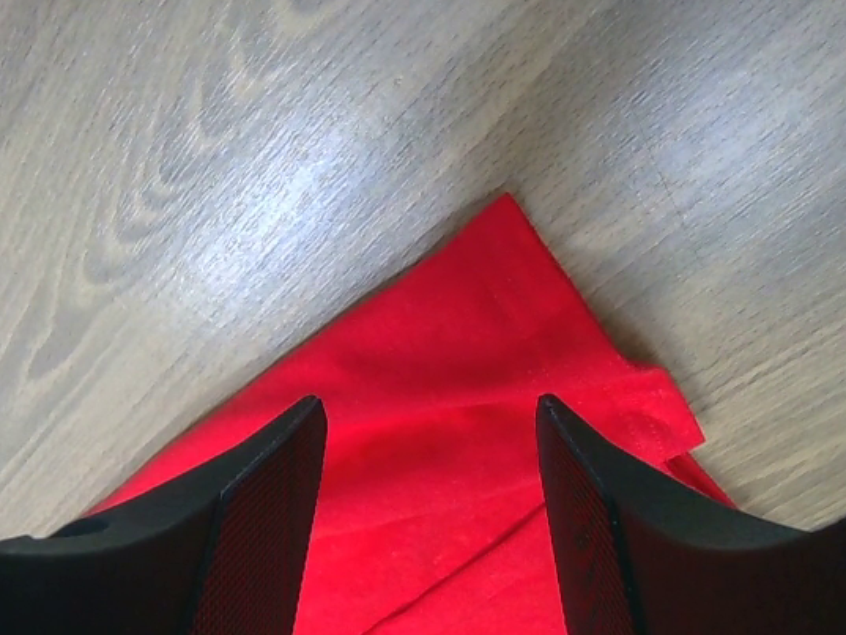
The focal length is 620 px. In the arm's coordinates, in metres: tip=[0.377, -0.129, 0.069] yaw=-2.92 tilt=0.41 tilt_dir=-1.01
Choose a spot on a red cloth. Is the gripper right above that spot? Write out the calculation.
Red cloth: pixel (432, 591)
Going straight down, the gripper lands at: (453, 318)
Gap right in the picture ≈ -0.011 m
Gap up in the picture ≈ -0.137 m
Picture right, in the arm's axes = (cos(yaw), sin(yaw)) = (cos(-2.92), sin(-2.92)) = (-0.976, -0.220)
Picture up, in the arm's axes = (-sin(yaw), cos(yaw)) = (0.220, -0.976)
Move = gap right × picture right + gap up × picture up = -0.011 × (-0.976, -0.220) + (-0.137) × (0.220, -0.976) = (-0.019, 0.136) m
Goal = tip + move = (0.377, -0.129) + (-0.019, 0.136) = (0.358, 0.007) m
Distance to move = √((-0.019)² + 0.136²) = 0.137 m
Lined up (within 0.02 m)? 0.137 ≥ 0.02, so no
